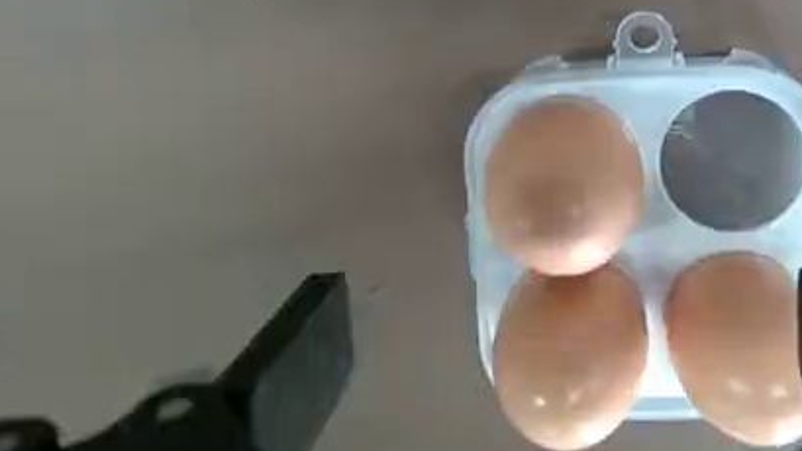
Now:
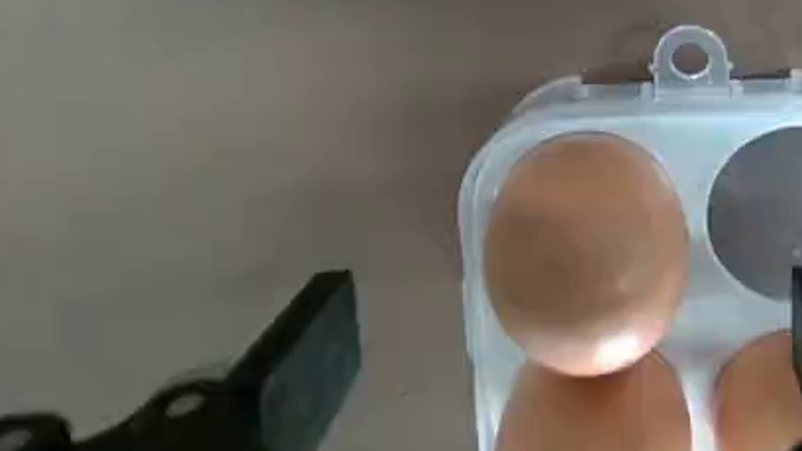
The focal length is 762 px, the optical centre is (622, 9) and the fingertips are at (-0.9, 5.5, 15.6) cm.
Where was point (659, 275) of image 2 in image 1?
[619, 200]
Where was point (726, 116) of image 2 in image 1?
[673, 81]
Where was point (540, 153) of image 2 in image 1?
[528, 112]
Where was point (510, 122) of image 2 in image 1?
[504, 88]
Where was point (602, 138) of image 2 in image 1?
[577, 99]
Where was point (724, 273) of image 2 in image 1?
[673, 206]
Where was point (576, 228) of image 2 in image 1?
[556, 169]
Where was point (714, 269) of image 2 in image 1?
[666, 203]
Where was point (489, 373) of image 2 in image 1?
[488, 284]
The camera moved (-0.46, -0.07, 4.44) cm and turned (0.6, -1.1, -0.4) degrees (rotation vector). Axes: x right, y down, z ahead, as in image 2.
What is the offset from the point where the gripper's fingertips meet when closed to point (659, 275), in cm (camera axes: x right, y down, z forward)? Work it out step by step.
In image 1: (619, 200)
Lens distortion: small
Without the rotation = (619, 200) rotated by (-0.6, 1.1, 0.4) degrees = (632, 209)
Shift in y = 209 - 275 = -66 px
Pixels from centre = 209 - 9 = 200 px
Depth = (focal length * move down - pixels from centre * move ahead) / shift = (762 * (-0.07) - 200 * 4.44) / (-66) = (-53.34 - 888) / (-66) = -941.34 / (-66) = 14.3 cm
Right of the camera = (x - centre x) * depth / focal length = (659 - 622) * 14.3 / 762 = 0.7 cm
Down from the camera = (y - centre y) * depth / focal length = (275 - 9) * 14.3 / 762 = 5.0 cm
From the fingertips = (right, down, depth) - fingertips = (0.7, 5.0, 14.3) - (-0.9, 5.5, 15.6) = (1.6, -0.5, -1.3) cm
Between the fingers? yes
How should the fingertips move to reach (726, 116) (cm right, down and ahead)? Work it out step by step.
In image 1: (673, 81)
Lens distortion: small
Without the rotation = (673, 81) rotated by (-0.6, 1.1, 0.4) degrees = (687, 90)
Shift in x = 687 - 726 = -39 px
Pixels from centre = 687 - 622 = 65 px
Depth = (focal length * move right - pixels from centre * move ahead) / shift = (762 * (-0.46) - 65 * 4.44) / (-39) = (-350.52 - 288.6) / (-39) = -639.12 / (-39) = 16.4 cm
Right of the camera = (x - centre x) * depth / focal length = (726 - 622) * 16.4 / 762 = 2.2 cm
Down from the camera = (y - centre y) * depth / focal length = (116 - 9) * 16.4 / 762 = 2.3 cm
From the fingertips = (right, down, depth) - fingertips = (2.2, 2.3, 16.4) - (-0.9, 5.5, 15.6) = (3.1, -3.2, 0.8) cm
Between the fingers? no
